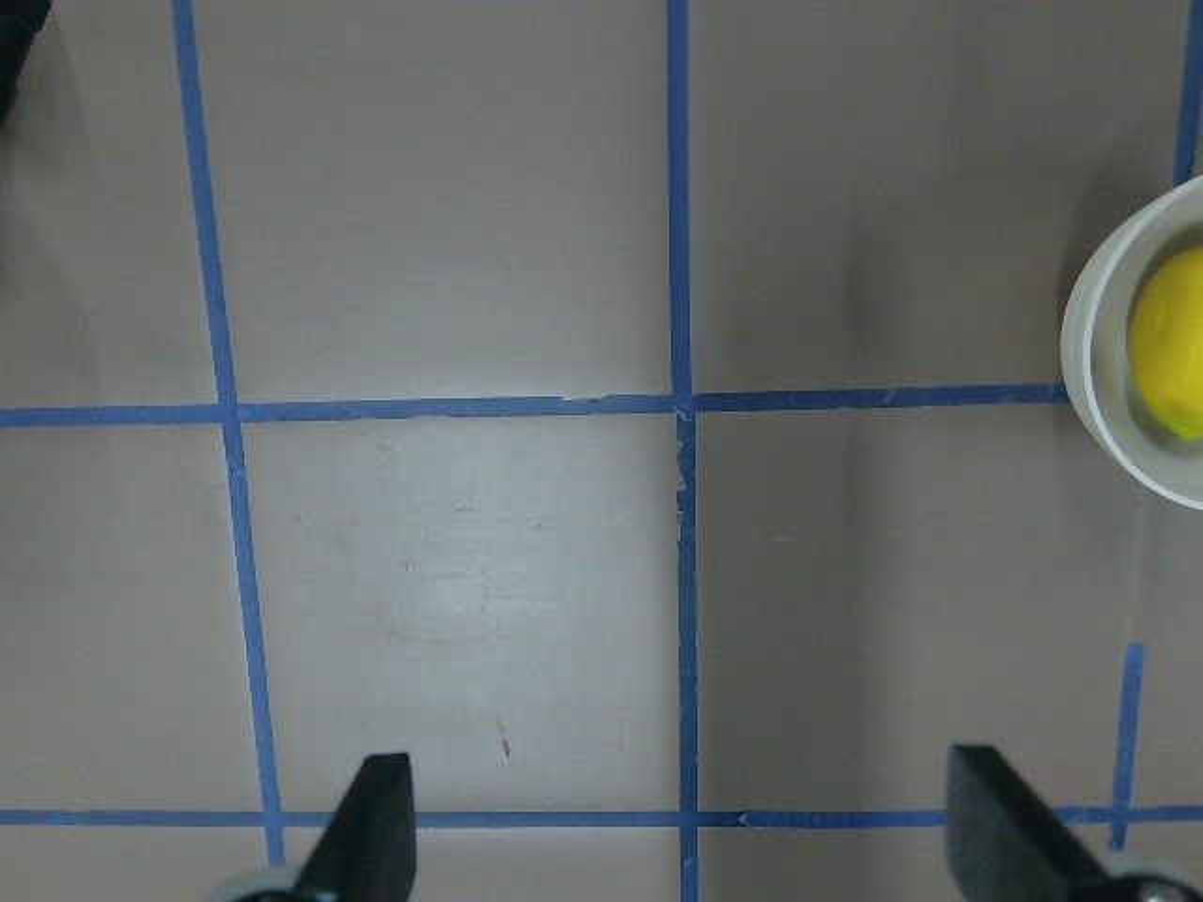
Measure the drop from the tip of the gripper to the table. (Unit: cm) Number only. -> 29.9
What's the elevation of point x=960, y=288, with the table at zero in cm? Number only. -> 0.0
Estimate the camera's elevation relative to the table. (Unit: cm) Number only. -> 44.5
